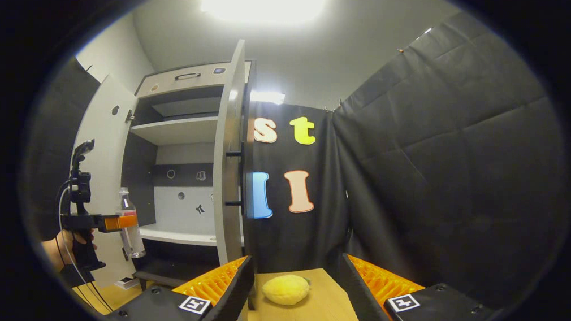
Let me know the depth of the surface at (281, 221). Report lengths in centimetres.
It's roughly 107.9 centimetres from the lens.
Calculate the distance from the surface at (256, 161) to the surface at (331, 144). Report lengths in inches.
About 23.5 inches.
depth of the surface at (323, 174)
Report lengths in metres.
Roughly 1.262 metres from the viewpoint.
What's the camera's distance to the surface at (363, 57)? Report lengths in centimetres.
Roughly 157.9 centimetres from the viewpoint.
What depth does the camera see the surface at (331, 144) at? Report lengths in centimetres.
Its depth is about 136.5 centimetres.
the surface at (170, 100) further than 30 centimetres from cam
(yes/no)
Yes
